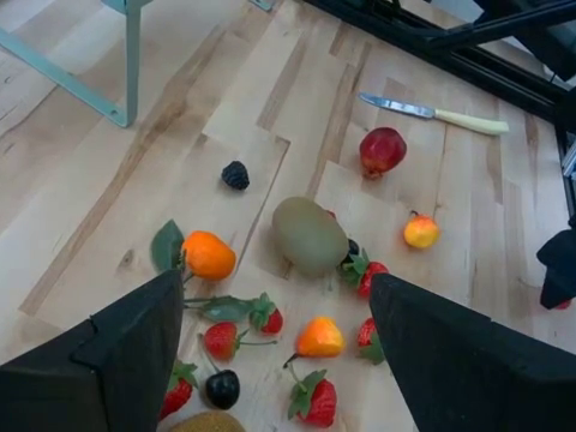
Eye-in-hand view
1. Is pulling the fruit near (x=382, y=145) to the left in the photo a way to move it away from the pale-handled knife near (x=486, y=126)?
Yes
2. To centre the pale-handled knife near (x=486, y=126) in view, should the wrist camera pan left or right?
Right
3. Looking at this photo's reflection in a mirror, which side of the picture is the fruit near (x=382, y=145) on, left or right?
Left
